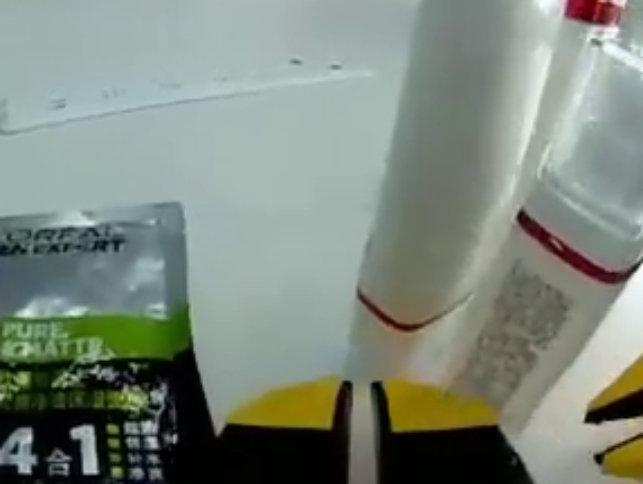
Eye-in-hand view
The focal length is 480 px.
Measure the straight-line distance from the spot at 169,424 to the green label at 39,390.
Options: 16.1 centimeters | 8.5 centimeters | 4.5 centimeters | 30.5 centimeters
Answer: 4.5 centimeters
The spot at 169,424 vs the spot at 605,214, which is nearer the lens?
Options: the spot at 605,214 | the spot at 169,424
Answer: the spot at 605,214
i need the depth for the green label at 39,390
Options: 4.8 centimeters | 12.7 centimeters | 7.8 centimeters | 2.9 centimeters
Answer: 12.7 centimeters
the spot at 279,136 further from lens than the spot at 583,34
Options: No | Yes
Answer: Yes
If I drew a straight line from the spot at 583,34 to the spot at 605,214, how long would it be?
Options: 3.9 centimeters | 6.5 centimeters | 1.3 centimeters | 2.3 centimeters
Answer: 6.5 centimeters
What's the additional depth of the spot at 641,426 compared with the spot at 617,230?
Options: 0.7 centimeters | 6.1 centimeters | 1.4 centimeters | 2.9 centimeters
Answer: 6.1 centimeters
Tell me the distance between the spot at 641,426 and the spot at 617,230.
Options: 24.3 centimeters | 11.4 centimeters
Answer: 11.4 centimeters
